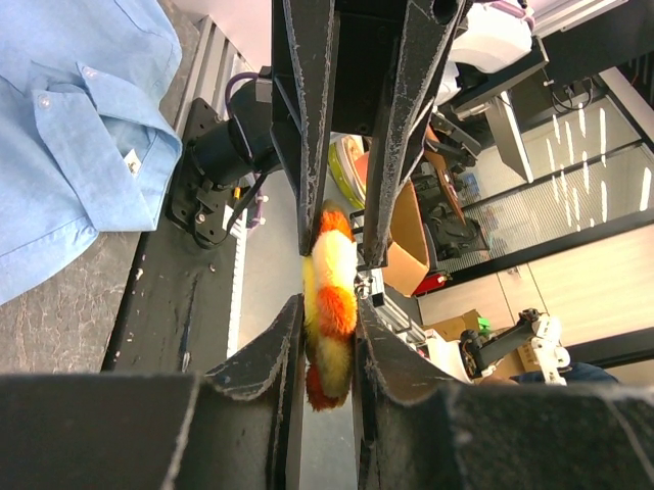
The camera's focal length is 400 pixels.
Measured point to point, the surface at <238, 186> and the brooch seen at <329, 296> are 46 centimetres apart.
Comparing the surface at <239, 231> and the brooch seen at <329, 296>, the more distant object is the surface at <239, 231>.
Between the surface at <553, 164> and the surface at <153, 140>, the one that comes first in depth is the surface at <153, 140>.
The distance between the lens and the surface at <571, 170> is 400 centimetres.
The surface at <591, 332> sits 338 centimetres from the camera.
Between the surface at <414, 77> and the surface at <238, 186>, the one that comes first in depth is the surface at <414, 77>.
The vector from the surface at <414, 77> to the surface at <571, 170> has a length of 461 centimetres.
